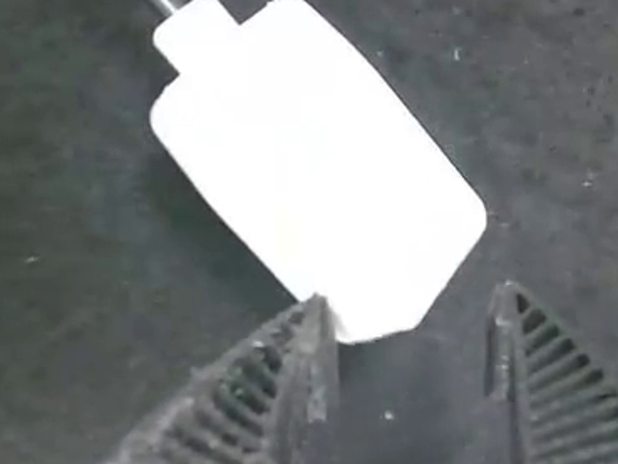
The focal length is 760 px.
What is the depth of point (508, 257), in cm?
14.6
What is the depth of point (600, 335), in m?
0.153
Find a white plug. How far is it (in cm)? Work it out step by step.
Position in the image: (295, 139)
Opposite edges: (176, 13), (438, 294)
Apparent size = sqrt((438 - 176)^2 + (294 - 13)^2) = 384 px
Actual size ≈ 6.0 cm
Depth = focal length * actual size / apparent size = 760 * 6.0 / 384 = 11.9 cm
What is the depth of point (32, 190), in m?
0.125
